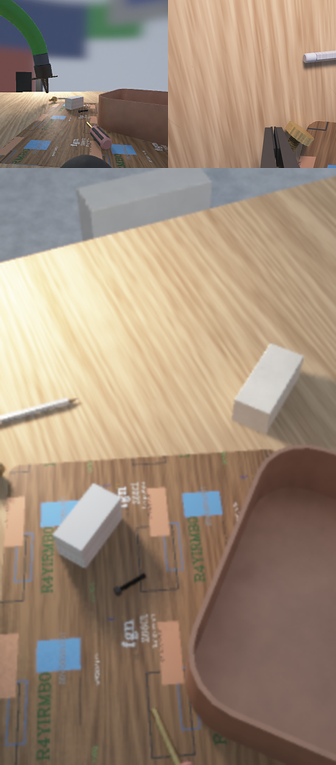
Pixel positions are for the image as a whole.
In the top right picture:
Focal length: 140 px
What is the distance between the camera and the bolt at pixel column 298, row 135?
133 mm
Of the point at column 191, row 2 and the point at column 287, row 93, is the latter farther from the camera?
yes
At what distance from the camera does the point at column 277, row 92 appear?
151 mm
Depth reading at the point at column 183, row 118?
145 mm
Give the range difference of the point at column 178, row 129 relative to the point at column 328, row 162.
-27 mm
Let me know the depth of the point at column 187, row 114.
145 mm
